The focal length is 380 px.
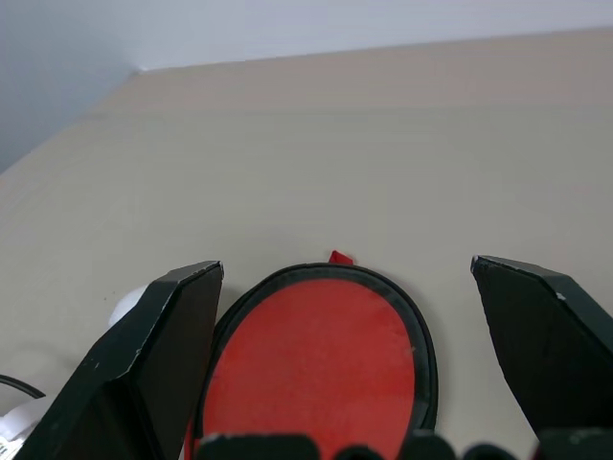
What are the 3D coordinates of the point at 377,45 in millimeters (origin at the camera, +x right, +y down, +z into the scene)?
(118, -284, 580)

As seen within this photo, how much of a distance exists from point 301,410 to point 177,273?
0.617 feet

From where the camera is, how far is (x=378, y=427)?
221 millimetres

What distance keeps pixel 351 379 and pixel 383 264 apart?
9.6 centimetres

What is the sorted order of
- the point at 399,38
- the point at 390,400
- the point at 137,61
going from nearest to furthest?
1. the point at 390,400
2. the point at 399,38
3. the point at 137,61

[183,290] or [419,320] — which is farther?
[419,320]

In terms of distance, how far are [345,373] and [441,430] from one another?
0.064 m

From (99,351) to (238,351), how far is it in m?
0.226

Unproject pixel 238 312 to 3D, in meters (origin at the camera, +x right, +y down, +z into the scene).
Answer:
(-0.049, 0.065, 0.295)

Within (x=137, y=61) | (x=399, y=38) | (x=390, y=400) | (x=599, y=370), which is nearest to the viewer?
(x=599, y=370)

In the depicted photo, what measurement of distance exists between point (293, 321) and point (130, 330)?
22.4cm

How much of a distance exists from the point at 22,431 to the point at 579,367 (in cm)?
25.6

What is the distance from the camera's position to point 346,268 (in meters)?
0.296

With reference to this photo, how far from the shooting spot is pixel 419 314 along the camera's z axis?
0.257m

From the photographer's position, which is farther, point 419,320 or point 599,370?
point 419,320

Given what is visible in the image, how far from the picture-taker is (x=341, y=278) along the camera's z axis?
293mm

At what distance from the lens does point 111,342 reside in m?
0.062

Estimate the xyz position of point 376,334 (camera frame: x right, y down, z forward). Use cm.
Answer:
(5.1, 7.2, 25.7)

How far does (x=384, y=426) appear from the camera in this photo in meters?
0.220

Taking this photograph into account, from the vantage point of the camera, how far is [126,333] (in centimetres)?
6.3

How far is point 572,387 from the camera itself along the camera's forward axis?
6.5 cm

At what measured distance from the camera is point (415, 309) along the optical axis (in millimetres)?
259

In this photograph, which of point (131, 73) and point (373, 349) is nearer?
point (373, 349)
